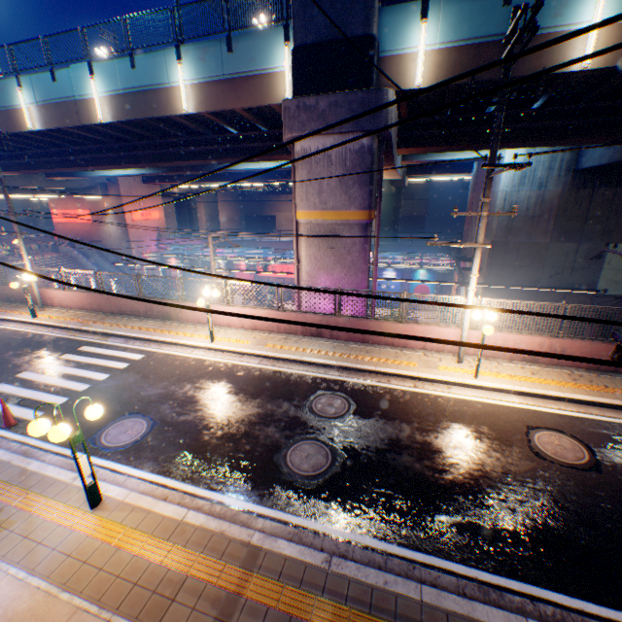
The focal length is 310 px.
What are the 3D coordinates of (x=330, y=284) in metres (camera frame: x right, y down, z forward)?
(0.90, -1.20, 14.00)

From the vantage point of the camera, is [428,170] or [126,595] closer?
[126,595]

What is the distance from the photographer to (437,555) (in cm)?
526

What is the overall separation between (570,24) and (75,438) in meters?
17.0

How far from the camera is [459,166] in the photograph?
28.6 metres

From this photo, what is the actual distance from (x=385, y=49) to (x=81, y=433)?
14631 millimetres

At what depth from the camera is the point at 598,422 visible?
27.4 ft

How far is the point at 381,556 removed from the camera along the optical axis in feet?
17.2

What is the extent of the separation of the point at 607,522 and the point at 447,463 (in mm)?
2771

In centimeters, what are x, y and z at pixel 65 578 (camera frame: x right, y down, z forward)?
(-379, 414, 480)

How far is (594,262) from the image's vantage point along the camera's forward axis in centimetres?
1864

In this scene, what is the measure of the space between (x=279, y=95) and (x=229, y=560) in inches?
593

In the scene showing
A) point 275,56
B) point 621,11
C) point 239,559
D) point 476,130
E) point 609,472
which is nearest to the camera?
point 239,559

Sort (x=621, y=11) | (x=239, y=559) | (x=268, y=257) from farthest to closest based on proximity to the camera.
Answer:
1. (x=268, y=257)
2. (x=621, y=11)
3. (x=239, y=559)

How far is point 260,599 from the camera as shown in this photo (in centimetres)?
452

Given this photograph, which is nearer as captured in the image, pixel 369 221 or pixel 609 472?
pixel 609 472

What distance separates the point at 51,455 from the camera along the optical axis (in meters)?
7.45

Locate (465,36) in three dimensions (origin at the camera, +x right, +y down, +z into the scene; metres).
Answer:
(5.19, -9.25, 10.48)

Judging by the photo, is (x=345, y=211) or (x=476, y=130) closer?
(x=345, y=211)

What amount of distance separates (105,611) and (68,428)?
2.64 meters

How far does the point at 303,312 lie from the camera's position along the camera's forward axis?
13.0m

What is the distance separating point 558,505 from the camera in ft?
20.0

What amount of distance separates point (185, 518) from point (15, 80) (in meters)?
23.3
